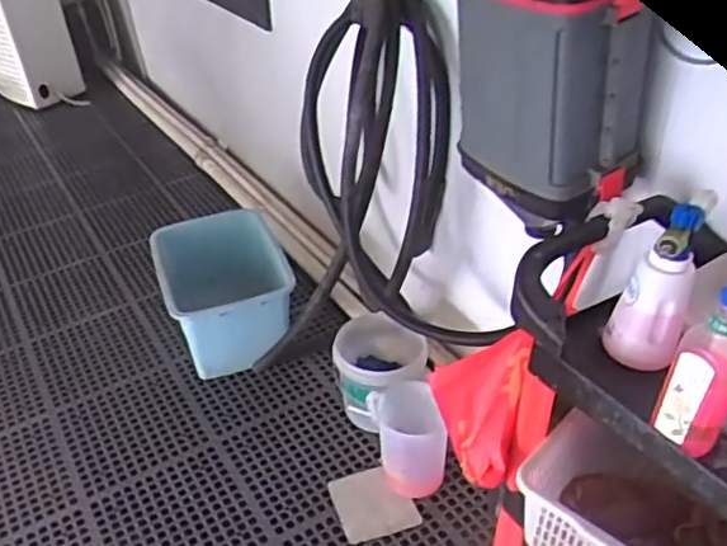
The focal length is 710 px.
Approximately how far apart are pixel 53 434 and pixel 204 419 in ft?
1.706

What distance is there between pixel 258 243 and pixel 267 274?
0.136 m

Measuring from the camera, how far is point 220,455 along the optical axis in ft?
7.259

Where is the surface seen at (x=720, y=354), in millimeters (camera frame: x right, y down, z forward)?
(457, 105, 952)

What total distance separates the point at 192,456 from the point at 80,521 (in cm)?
37.3

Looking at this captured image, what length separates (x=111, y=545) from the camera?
6.492 feet

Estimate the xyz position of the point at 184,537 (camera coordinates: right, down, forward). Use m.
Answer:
(-0.497, 0.736, 1.957)

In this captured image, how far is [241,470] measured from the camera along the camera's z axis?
2.153 metres

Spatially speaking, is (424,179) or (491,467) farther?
(424,179)

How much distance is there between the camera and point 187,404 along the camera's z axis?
2452 millimetres

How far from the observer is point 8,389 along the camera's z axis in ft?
8.527

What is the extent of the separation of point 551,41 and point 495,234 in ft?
2.265

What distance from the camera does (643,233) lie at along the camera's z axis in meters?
1.362

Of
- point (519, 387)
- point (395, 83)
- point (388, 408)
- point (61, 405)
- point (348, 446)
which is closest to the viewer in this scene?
point (519, 387)

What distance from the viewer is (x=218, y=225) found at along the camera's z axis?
2.626 metres

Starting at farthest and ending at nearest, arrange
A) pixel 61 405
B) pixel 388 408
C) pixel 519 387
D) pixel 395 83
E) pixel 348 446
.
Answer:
pixel 61 405 > pixel 348 446 > pixel 388 408 > pixel 395 83 > pixel 519 387

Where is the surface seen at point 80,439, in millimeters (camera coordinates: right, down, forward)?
(-957, 565, 2359)

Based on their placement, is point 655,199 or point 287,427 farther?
point 287,427

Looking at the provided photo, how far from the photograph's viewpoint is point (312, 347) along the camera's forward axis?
2583 millimetres

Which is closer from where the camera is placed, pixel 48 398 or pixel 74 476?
pixel 74 476

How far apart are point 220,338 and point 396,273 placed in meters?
0.670

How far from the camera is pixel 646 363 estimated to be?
3.755 feet

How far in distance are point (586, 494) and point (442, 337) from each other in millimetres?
582
